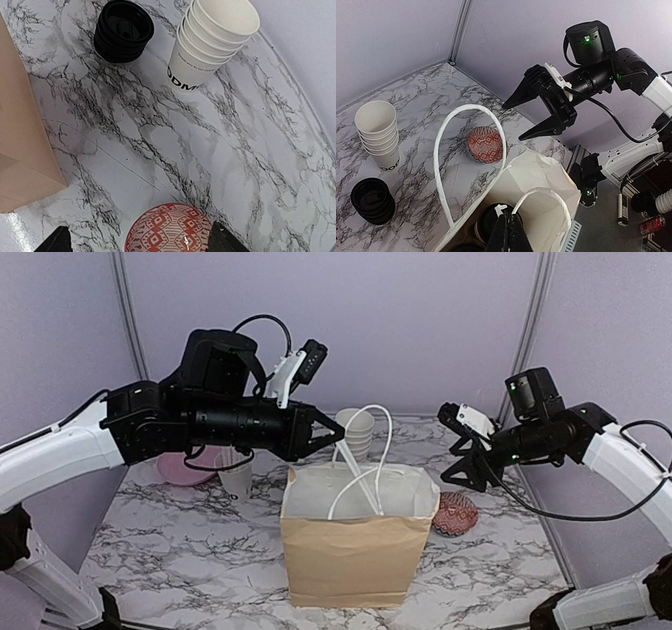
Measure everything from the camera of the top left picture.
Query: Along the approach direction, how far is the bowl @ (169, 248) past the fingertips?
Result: 0.121 meters
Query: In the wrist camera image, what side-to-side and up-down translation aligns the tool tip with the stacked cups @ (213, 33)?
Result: 0.086 meters to the right, then 0.073 meters up
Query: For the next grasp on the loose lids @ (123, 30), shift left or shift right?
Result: left
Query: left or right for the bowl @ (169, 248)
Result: right
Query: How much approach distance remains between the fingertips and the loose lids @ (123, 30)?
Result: 0.310 meters
